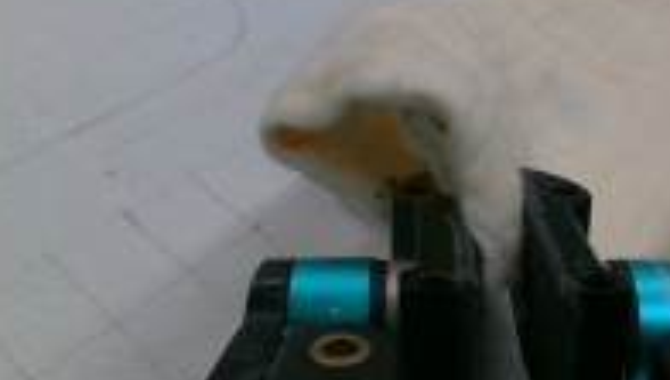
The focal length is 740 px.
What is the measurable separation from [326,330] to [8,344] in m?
0.11

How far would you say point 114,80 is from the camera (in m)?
0.22

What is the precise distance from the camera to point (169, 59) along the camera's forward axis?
0.754 ft

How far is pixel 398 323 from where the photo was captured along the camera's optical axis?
0.08m

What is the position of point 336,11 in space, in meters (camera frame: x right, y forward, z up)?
(0.001, 0.257, 0.061)

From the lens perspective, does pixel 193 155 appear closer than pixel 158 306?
No

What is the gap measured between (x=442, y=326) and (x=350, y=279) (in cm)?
1.2

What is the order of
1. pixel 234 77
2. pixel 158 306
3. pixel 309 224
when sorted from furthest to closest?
pixel 234 77, pixel 309 224, pixel 158 306

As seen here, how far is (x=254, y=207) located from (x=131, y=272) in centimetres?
3.4

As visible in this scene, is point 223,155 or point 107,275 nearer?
point 107,275

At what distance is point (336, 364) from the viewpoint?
7.0cm

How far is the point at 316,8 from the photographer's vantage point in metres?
0.26

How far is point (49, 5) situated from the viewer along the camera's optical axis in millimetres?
243

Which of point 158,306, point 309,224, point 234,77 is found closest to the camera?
point 158,306

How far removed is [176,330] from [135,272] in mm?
19

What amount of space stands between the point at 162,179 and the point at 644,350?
14.2cm

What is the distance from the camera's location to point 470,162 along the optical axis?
0.11 m

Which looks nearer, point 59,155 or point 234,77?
point 59,155

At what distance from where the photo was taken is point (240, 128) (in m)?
0.21

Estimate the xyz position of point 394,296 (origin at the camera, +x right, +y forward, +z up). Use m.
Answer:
(0.007, 0.084, -0.012)

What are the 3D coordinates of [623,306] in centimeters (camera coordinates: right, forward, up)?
(3.1, 7.6, -1.2)

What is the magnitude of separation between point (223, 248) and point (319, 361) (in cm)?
11.3

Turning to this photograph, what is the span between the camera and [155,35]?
0.779 ft
